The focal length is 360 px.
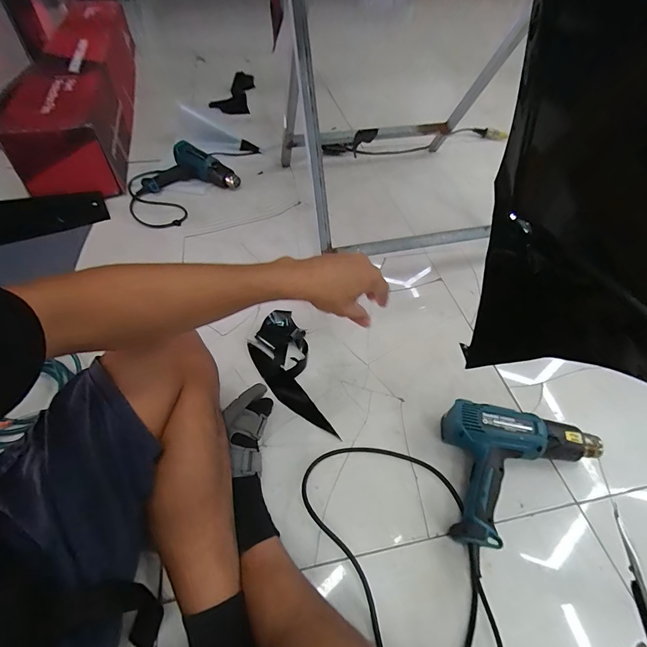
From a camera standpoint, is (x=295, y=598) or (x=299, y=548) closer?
(x=295, y=598)

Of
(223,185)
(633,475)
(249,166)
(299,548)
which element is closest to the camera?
(299,548)

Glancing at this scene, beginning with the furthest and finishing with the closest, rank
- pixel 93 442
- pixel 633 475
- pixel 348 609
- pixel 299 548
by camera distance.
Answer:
1. pixel 633 475
2. pixel 299 548
3. pixel 348 609
4. pixel 93 442

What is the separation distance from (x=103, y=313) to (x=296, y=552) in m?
0.406

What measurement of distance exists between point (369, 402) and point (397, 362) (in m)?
0.107

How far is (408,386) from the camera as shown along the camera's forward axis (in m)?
0.667

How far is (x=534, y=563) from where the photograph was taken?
1.629ft

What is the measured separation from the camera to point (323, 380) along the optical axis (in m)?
0.673

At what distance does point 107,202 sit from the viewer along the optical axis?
3.276 ft

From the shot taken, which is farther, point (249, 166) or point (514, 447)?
point (249, 166)

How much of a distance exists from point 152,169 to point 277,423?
92.8 centimetres

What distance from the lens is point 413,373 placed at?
2.259ft

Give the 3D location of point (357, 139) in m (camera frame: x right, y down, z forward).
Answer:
(0.109, -0.588, 1.160)

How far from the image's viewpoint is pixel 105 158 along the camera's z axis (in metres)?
0.950

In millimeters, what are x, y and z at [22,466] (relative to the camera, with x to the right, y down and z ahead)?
(-302, 143, 365)

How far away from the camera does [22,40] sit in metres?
1.474

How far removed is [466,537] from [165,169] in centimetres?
117.3

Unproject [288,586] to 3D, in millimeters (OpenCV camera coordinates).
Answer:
(-39, 289, 400)

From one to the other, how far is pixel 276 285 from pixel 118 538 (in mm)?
304

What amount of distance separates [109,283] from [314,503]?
413 mm

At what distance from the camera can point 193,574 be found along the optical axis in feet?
1.277

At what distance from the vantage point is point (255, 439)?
519mm

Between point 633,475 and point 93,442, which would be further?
point 633,475
